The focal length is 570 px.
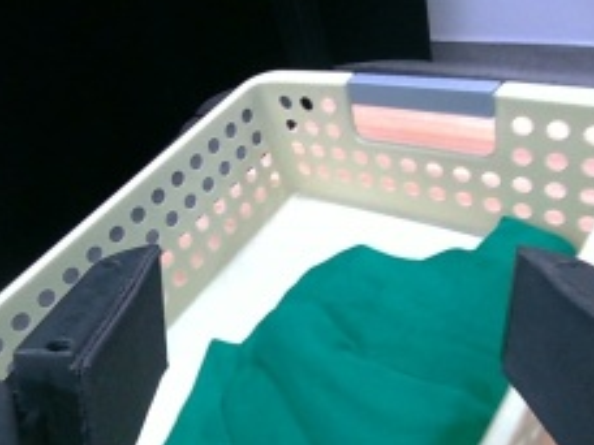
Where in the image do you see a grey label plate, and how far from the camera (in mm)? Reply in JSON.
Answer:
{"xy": [420, 92], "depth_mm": 275}

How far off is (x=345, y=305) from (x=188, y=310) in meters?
0.107

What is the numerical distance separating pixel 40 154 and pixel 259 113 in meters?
0.826

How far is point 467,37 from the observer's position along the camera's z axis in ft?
5.202

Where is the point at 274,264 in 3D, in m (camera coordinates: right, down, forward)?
(-0.013, 0.025, 0.334)

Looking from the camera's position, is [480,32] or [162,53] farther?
[480,32]

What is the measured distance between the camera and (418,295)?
25.5 centimetres

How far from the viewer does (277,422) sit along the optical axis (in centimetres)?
23.1

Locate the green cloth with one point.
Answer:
(363, 391)

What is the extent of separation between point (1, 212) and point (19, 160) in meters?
0.098

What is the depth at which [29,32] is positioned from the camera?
0.971 metres

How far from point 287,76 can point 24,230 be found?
34.55 inches

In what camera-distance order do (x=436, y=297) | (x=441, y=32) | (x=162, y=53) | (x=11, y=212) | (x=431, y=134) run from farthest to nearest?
(x=441, y=32) > (x=162, y=53) > (x=11, y=212) > (x=431, y=134) > (x=436, y=297)

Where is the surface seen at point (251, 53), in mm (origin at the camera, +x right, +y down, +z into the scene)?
(-110, -410, 1393)

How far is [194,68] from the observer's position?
4.169ft

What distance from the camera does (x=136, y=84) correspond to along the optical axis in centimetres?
116.4

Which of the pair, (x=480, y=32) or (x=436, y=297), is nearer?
(x=436, y=297)

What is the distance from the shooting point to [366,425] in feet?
0.707

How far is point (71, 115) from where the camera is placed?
1.064 metres
